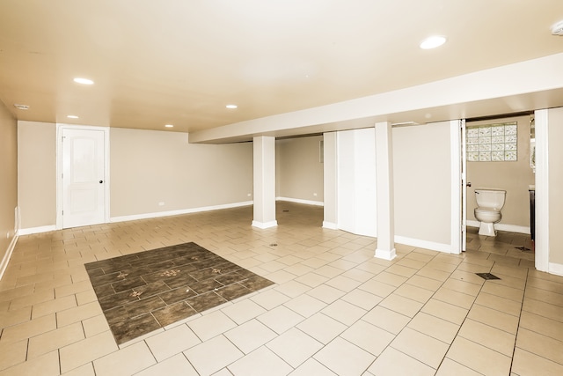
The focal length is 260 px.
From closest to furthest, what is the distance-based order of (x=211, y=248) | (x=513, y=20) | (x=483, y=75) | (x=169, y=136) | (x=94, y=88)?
1. (x=513, y=20)
2. (x=483, y=75)
3. (x=94, y=88)
4. (x=211, y=248)
5. (x=169, y=136)

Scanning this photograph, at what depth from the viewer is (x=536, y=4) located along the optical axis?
5.12ft

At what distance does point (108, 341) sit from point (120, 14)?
2425 millimetres

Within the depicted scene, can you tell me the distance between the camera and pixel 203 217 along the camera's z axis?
7.37 meters

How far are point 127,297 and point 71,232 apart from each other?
156 inches

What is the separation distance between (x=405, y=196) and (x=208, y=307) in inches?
146

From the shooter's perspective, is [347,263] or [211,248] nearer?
[347,263]

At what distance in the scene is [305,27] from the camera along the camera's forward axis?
1815 millimetres

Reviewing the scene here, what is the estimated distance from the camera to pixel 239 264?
386 cm

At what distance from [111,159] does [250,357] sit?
21.0 feet

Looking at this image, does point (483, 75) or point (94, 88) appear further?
point (94, 88)

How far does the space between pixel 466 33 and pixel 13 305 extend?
4.75 meters

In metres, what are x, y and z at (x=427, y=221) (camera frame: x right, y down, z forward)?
(2.46, 0.56, 4.45)

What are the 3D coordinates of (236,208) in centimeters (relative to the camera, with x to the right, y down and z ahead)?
(-150, 67, 877)

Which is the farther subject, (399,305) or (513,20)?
(399,305)

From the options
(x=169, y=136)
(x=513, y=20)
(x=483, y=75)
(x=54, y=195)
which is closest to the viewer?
(x=513, y=20)

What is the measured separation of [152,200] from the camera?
286 inches

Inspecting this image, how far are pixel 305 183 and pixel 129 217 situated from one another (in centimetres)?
563

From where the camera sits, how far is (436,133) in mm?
4281

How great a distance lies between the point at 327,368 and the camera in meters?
1.85

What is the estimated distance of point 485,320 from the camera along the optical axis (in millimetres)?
2410

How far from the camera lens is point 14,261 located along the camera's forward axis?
4.00 metres

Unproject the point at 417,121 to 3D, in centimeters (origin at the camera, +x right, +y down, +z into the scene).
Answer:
(206, -101, 400)
